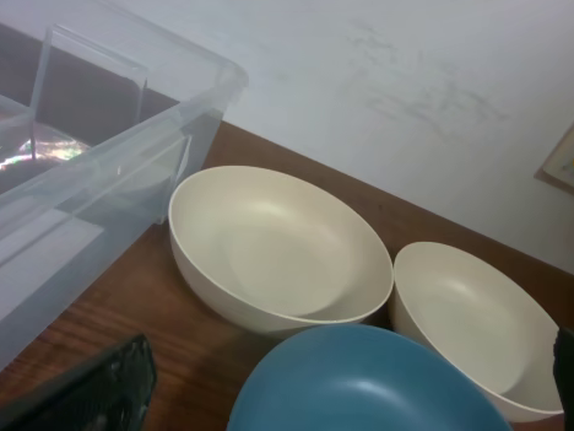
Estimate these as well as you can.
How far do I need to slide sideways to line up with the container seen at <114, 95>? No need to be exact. It's 23 centimetres to the left.
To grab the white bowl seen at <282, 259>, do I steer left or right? I'd say left.
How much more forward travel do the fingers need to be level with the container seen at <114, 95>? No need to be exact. That'd be 33 centimetres.
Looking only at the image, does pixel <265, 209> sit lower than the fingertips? No.
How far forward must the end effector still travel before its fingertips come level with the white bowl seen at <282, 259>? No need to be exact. 27 centimetres more.
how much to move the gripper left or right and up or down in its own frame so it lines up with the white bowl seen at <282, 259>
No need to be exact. You'd move 6 centimetres to the left and 14 centimetres down.
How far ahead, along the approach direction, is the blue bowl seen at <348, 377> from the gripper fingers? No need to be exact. Approx. 14 centimetres.
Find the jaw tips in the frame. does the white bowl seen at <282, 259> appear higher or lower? The white bowl seen at <282, 259> is higher in the frame.
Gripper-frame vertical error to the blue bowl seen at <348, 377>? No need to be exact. In the gripper's frame, the vertical correction needed to align with the blue bowl seen at <348, 377> is 16 centimetres down.
